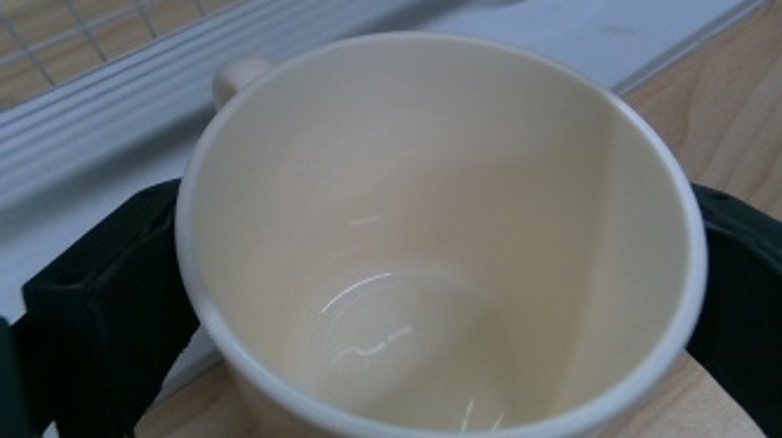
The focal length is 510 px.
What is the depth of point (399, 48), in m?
0.100
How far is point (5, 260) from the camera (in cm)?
18.0
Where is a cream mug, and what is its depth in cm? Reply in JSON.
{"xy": [439, 243], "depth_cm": 13.9}
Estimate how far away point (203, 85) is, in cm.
22.2
